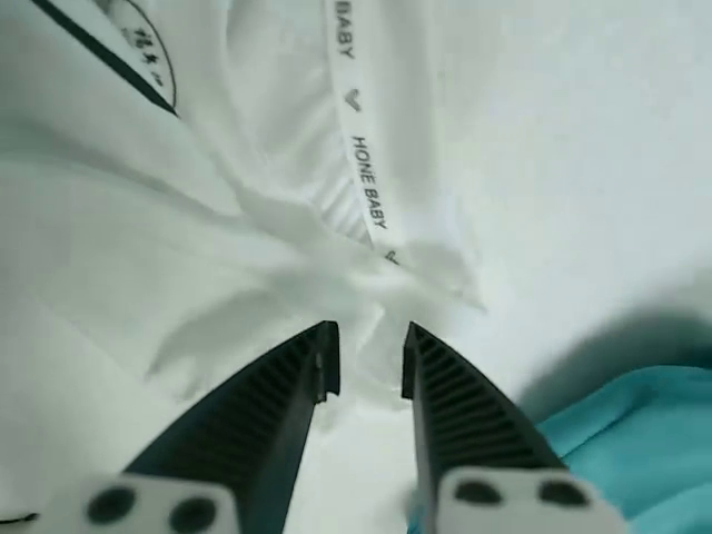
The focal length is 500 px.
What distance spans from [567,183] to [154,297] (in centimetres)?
13.4

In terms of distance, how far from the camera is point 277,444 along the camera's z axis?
91 millimetres

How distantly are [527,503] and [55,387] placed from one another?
187 millimetres

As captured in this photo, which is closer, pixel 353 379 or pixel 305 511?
pixel 353 379

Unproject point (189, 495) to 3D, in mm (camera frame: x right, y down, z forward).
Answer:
(-26, 33, 73)

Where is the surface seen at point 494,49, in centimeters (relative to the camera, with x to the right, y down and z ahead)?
(3.1, -5.3, 12.3)

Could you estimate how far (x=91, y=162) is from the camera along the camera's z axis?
14.6cm

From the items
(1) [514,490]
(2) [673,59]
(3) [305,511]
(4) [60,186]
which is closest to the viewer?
(1) [514,490]

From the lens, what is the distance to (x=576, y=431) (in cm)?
16.0

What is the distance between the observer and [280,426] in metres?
0.095

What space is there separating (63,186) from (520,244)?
13.7 cm

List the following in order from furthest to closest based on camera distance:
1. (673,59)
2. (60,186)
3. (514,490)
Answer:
(60,186)
(673,59)
(514,490)

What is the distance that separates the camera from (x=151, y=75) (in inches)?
5.19

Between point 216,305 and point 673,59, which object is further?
point 216,305

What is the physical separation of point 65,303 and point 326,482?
121 mm

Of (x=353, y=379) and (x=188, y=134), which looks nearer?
(x=188, y=134)

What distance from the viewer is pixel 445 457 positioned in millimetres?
86

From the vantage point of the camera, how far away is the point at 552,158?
135mm

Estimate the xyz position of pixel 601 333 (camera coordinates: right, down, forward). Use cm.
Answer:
(7.5, 2.1, 16.2)

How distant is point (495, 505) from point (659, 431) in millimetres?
101

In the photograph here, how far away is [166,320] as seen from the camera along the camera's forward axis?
17.3 cm

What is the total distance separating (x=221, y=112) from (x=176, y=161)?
0.021 m

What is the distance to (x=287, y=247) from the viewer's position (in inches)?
6.11
